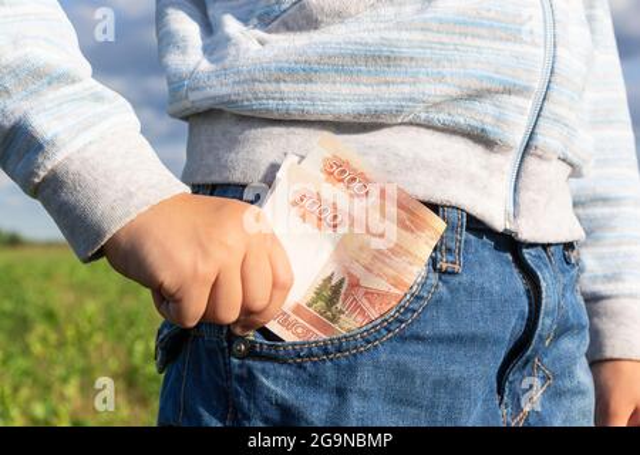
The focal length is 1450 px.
Taking depth into account, the belt loop @ <451, 241> and the jeans pocket @ <347, 339> are 3 inches apart.
The breadth of the banknote @ <344, 242> is about 3 inches.
The distance from the blue jeans @ <408, 356> to the sleeve cuff @ <104, 189> is 7 inches.
